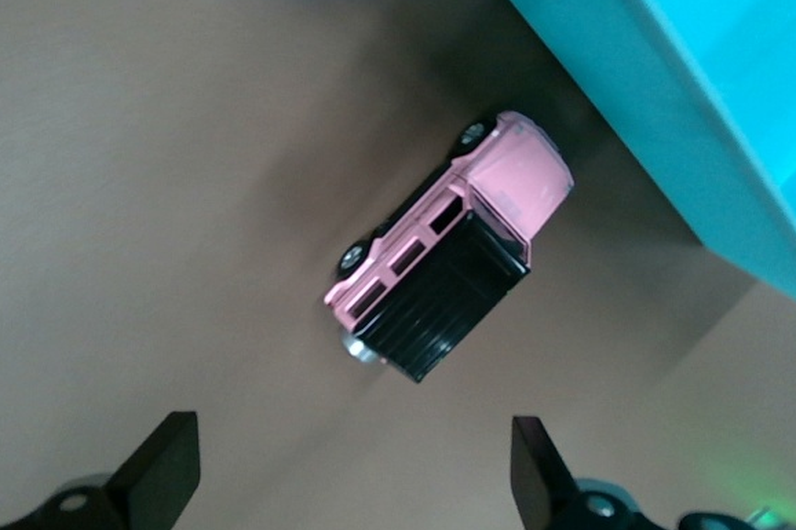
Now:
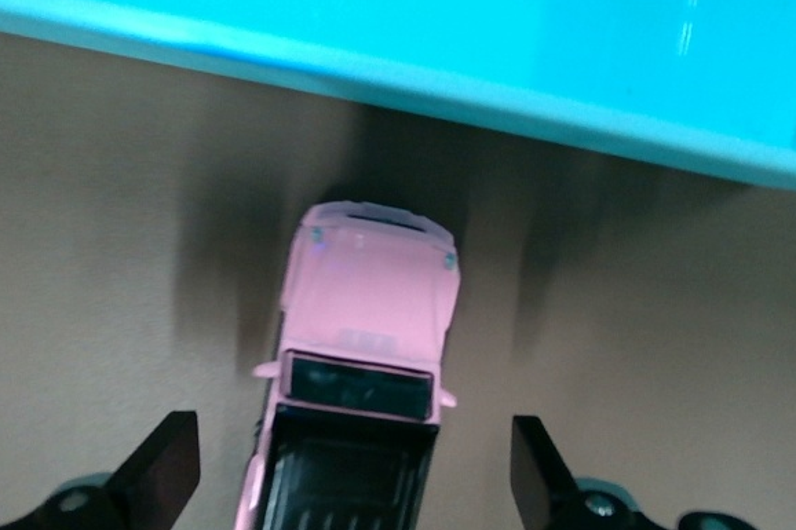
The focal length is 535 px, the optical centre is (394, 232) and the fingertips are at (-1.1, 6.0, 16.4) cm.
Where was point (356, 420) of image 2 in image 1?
[493, 245]
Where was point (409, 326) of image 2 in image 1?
[531, 210]
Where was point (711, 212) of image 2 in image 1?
[662, 246]
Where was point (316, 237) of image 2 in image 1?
[518, 130]
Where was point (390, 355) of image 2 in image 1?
[513, 221]
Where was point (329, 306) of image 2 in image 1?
[504, 173]
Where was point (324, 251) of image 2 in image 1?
[518, 141]
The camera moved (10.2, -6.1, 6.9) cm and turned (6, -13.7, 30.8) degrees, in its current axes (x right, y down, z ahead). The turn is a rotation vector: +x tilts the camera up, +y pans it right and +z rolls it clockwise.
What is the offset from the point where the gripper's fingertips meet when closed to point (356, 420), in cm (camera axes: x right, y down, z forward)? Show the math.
Match in image 1: (493, 245)
Lens distortion: small
With the camera's turn undone = (493, 245) rotated by (-6, 13.7, -30.8) degrees = (636, 210)
Shift in x = 636 - 356 = 280 px
Pixels from centre = 636 - 394 = 242 px
Depth = (focal length * move right - pixels from centre * move ahead) / shift = (535 * 10.2 - 242 * 6.9) / 280 = (5457 - 1669.8) / 280 = 3787.2 / 280 = 13.5 cm
Right of the camera = (x - centre x) * depth / focal length = (356 - 394) * 13.5 / 535 = -1.0 cm
Down from the camera = (y - centre y) * depth / focal length = (420 - 232) * 13.5 / 535 = 4.7 cm
From the fingertips = (right, down, depth) - fingertips = (-1.0, 4.7, 13.5) - (-1.1, 6.0, 16.4) = (0.1, -1.3, -2.9) cm
Between the fingers? maybe
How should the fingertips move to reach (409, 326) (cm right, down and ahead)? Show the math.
Match in image 1: (531, 210)
Lens distortion: small
With the camera's turn undone = (531, 210) rotated by (-6, 13.7, -30.8) degrees = (652, 156)
Shift in x = 652 - 409 = 243 px
Pixels from centre = 652 - 394 = 258 px
Depth = (focal length * move right - pixels from centre * move ahead) / shift = (535 * 10.2 - 258 * 6.9) / 243 = (5457 - 1780.2) / 243 = 3676.8 / 243 = 15.1 cm
Right of the camera = (x - centre x) * depth / focal length = (409 - 394) * 15.1 / 535 = 0.4 cm
Down from the camera = (y - centre y) * depth / focal length = (326 - 232) * 15.1 / 535 = 2.7 cm
From the fingertips = (right, down, depth) - fingertips = (0.4, 2.7, 15.1) - (-1.1, 6.0, 16.4) = (1.5, -3.3, -1.3) cm
Between the fingers? no
